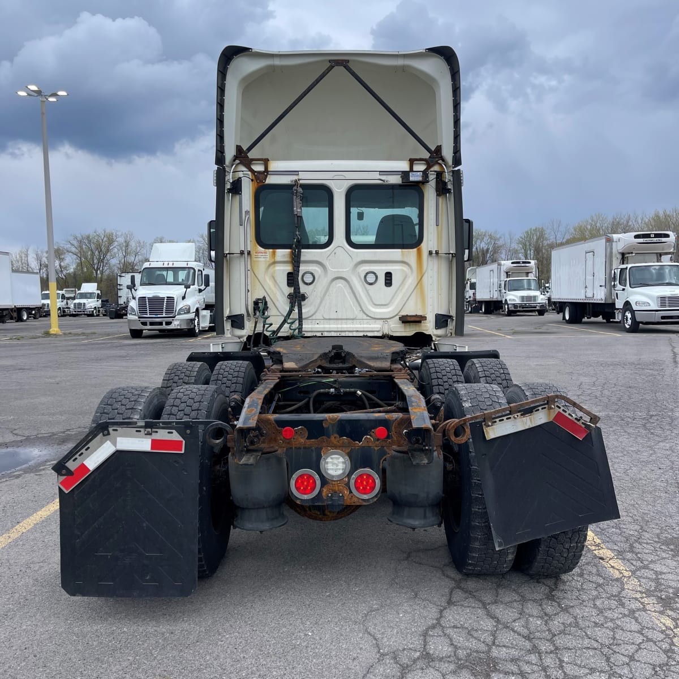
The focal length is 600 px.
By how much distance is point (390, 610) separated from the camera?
3076 mm

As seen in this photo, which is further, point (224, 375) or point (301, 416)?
point (224, 375)

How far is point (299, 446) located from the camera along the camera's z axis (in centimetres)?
307

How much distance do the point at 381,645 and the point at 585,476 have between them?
1.29 metres

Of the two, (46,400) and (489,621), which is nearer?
(489,621)

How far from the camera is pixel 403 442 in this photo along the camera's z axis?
9.97 ft

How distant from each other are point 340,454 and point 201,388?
3.69 ft

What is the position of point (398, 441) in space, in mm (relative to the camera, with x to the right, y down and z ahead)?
(298, 520, 3045)

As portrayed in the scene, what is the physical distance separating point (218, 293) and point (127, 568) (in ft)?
10.2

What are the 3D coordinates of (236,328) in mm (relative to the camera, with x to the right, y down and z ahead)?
(-999, -107, 5820)

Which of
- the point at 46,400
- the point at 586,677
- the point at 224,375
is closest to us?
the point at 586,677

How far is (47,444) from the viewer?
662 cm

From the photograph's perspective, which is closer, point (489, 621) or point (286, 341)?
point (489, 621)

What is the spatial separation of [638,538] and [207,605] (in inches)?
110

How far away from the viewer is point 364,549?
12.6ft

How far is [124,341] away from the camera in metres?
21.0

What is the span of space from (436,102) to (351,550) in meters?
4.15

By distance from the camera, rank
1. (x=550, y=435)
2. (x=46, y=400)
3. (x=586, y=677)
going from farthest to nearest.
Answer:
(x=46, y=400)
(x=550, y=435)
(x=586, y=677)

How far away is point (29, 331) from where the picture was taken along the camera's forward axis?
28750mm

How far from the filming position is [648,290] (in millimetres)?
20641

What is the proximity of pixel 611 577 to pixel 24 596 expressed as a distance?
330 cm

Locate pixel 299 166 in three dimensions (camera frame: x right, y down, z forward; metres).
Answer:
(-0.38, -1.64, 5.65)

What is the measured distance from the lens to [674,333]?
19.9 metres
